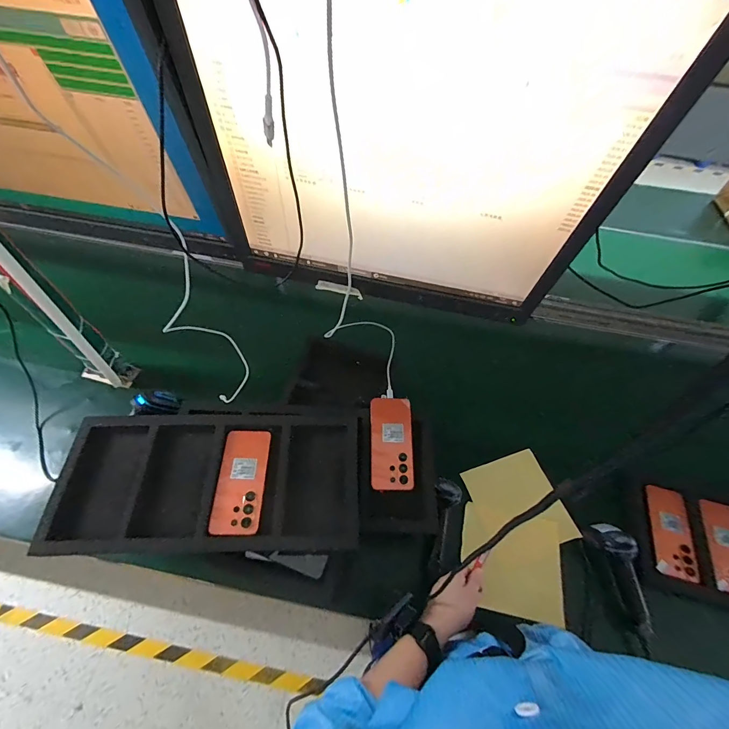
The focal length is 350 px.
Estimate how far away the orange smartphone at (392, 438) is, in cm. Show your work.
Edges: (391, 397), (392, 491)
Physical size across the line of sight ~ 17.7 cm
Size in the image = sqrt((392 - 391)**2 + (491 - 397)**2) = 94 px
Depth = focal length * physical size / size in the image = 350 * 17.7 / 94 = 65.9 cm
